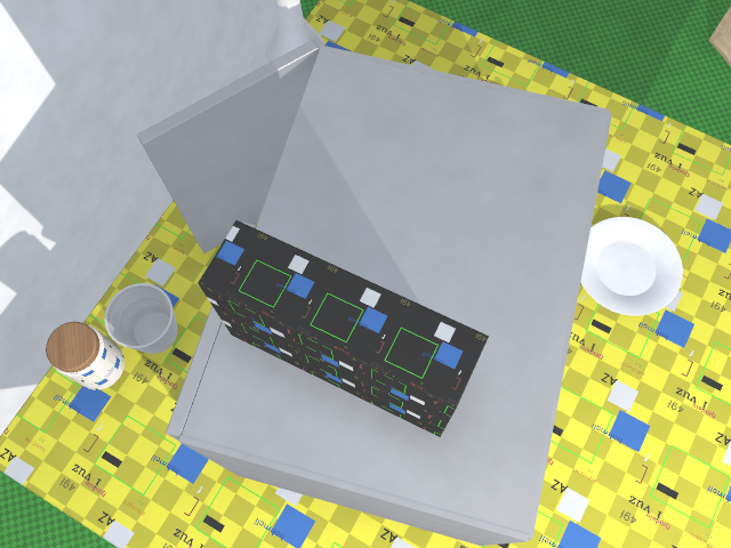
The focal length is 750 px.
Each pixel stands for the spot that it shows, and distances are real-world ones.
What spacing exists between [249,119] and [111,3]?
0.32 meters

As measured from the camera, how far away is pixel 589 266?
1.03 m

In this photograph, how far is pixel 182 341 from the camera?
3.322 ft

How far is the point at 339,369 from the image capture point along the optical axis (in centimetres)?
60.2

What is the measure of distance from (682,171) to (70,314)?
3.353 feet

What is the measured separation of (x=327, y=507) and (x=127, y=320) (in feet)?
1.18

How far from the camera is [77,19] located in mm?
962

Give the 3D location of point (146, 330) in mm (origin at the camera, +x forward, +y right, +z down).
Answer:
(1014, -297, 77)

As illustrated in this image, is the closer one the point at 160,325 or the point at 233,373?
the point at 233,373

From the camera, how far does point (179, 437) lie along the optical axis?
0.67m

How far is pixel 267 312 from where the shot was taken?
555mm

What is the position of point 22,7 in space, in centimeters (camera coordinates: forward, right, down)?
(87.0, -40.0, -31.1)

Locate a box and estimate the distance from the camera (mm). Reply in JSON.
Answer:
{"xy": [342, 328], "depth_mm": 550}

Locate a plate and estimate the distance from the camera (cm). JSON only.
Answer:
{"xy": [631, 266], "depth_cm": 103.9}

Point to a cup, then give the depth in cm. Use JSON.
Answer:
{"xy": [142, 319], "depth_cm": 102.0}

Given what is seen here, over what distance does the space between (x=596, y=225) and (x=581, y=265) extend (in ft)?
1.16

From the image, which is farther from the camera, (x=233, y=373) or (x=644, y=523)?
(x=644, y=523)

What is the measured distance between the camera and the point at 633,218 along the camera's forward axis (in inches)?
41.44

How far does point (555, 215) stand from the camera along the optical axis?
73.9 centimetres

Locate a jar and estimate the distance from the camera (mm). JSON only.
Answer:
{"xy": [85, 355], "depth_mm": 896}

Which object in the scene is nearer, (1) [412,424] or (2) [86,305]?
(1) [412,424]
